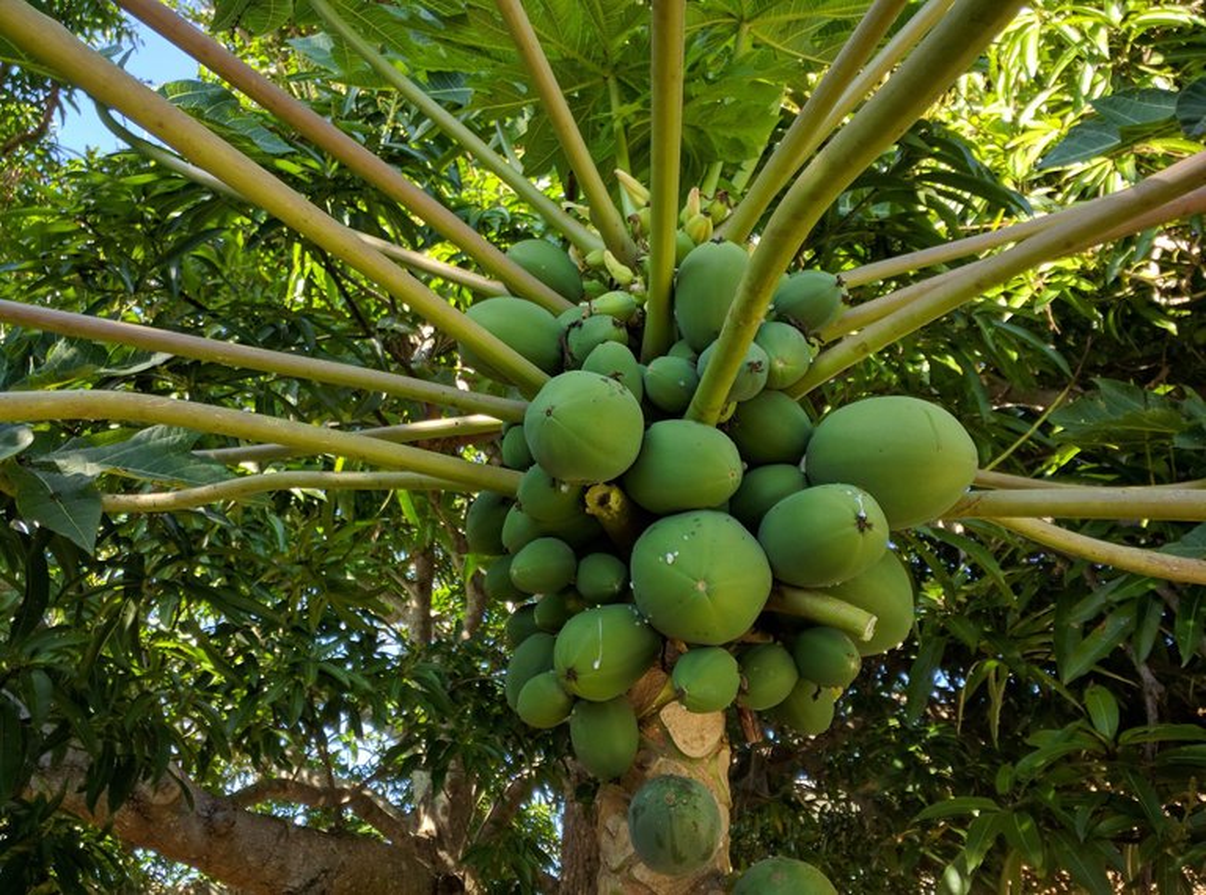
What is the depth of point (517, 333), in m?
1.635
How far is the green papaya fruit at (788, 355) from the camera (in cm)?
147.2
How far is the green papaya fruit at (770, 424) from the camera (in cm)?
148.6
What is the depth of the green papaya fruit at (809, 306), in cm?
157.5
